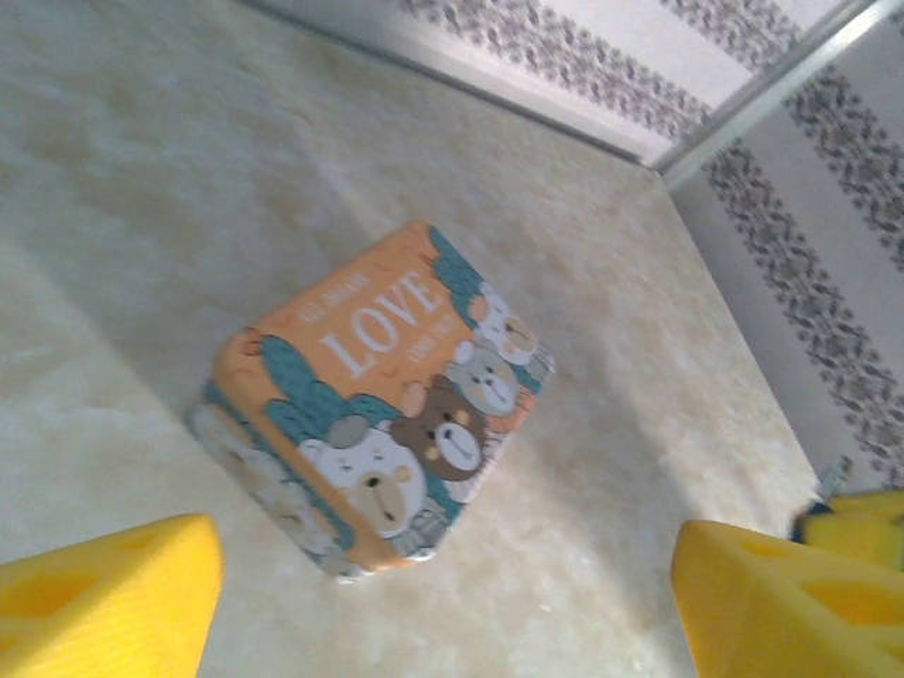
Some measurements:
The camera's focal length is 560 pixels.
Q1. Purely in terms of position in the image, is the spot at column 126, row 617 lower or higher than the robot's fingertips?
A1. lower

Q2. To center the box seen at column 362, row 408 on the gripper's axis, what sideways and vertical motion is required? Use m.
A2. 0.039 metres left / 0.067 metres down

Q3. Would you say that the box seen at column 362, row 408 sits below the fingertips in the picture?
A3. no

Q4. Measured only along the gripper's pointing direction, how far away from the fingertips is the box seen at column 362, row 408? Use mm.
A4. ~147 millimetres

